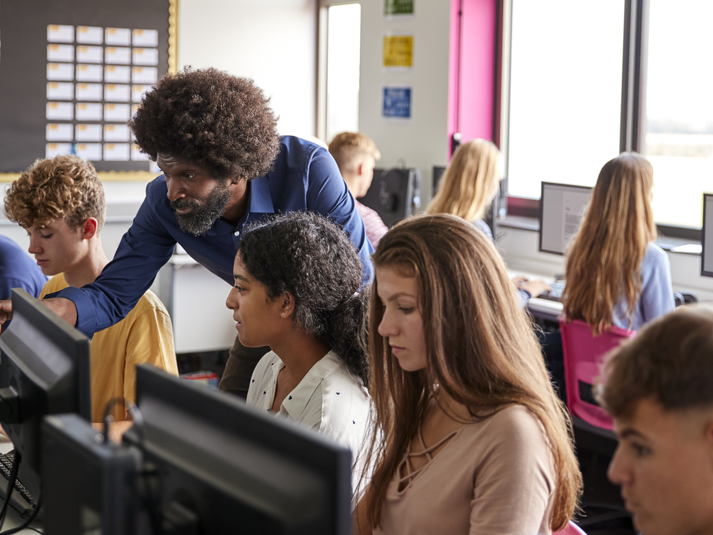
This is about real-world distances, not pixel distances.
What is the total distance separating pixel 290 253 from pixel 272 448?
3.03ft

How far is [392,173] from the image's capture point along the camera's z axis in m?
4.52

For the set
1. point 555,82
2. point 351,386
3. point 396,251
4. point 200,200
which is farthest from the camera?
point 555,82

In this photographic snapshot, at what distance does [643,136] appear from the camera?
3.95 meters

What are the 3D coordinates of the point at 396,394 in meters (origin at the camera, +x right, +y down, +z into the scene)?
(0.06, 0.20, 1.42)

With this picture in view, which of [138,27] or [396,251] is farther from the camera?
[138,27]

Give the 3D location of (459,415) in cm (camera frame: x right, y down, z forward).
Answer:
(15, 22, 132)

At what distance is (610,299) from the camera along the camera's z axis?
2.84 meters

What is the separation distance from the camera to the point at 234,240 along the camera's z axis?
6.64 feet

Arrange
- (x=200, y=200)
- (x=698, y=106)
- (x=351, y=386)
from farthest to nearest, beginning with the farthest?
(x=698, y=106) > (x=200, y=200) > (x=351, y=386)

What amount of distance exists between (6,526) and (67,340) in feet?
2.28

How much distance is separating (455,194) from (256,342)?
2.26 meters

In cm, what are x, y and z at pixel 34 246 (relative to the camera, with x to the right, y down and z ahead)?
(-77, -5, 211)

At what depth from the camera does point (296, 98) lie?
5.54 metres

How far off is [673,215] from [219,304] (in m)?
2.37

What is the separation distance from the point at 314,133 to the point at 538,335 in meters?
2.51

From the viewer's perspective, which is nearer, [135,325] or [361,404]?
[361,404]

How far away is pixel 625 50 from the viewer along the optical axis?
3.98 metres

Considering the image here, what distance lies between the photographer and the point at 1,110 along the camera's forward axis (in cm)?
467

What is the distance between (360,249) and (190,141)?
1.41 ft

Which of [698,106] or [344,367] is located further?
[698,106]

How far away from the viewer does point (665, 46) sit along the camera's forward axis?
386 cm

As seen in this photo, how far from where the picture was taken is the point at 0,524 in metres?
1.46
